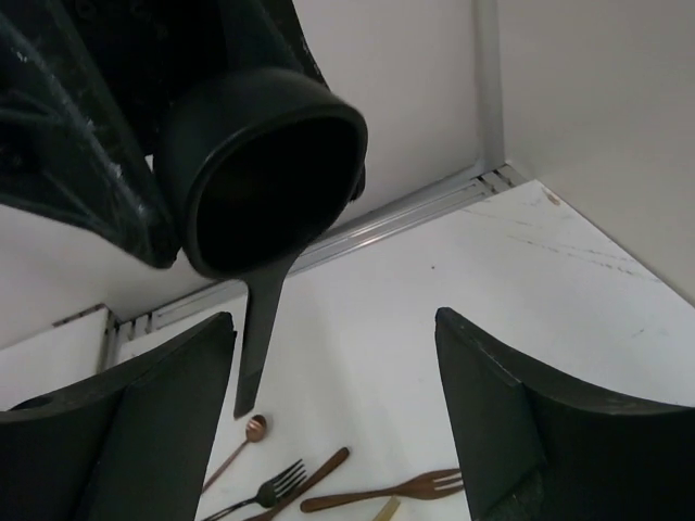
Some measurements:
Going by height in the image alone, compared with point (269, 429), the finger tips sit higher.
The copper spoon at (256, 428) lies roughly 38 centimetres from the fingertips.
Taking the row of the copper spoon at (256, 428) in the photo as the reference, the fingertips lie above it.
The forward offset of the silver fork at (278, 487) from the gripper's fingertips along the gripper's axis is 2 centimetres.
